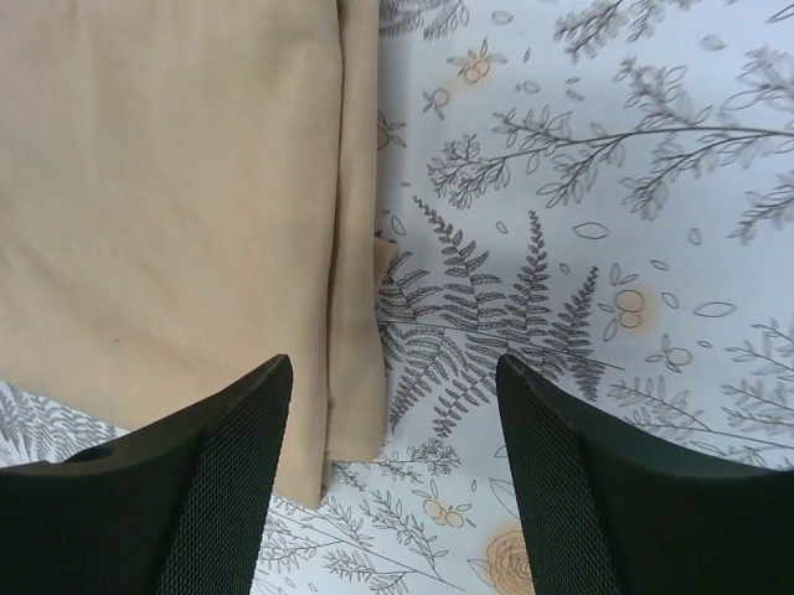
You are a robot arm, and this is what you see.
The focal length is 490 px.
Q1. lateral offset of the tan cloth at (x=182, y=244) from the end effector's fingertips.
1) right: 9.0 centimetres 2) left: 9.0 centimetres
A1. 2) left: 9.0 centimetres

Q2. How far does the TCP still need to travel forward to reach the level of the tan cloth?
1) 4.1 centimetres 2) 12.0 centimetres 3) 2.4 centimetres 4) 7.0 centimetres
A2. 4) 7.0 centimetres

